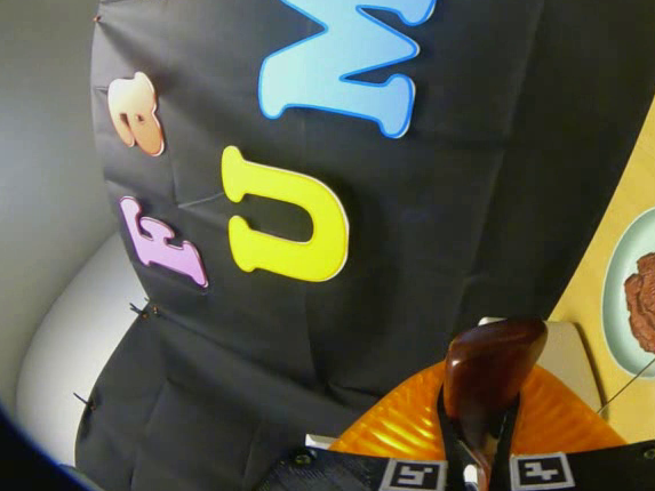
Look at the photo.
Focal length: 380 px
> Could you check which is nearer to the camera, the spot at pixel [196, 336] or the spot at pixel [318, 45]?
The spot at pixel [318, 45]
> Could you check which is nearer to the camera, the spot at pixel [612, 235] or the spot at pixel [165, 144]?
The spot at pixel [612, 235]
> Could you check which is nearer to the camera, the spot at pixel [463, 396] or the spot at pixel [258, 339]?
The spot at pixel [463, 396]
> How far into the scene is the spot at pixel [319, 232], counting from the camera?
Roughly 760 mm
